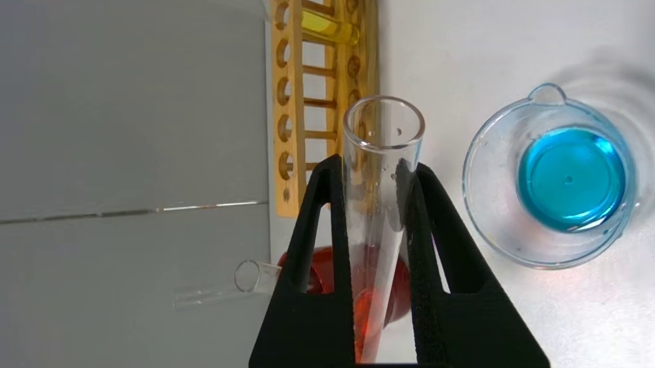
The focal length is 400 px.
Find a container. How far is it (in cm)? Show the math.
Position in the image: (550, 178)
Edges: (487, 121), (610, 244)
Apparent size = √((610 − 487)² + (244 − 121)²) = 174 px
Physical size ≈ 10.0 cm
Depth = focal length × physical size ÷ apparent size = 400 × 10.0 ÷ 174 = 23.0 cm
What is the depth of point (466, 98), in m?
0.28
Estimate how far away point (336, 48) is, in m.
0.38
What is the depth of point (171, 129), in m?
0.46
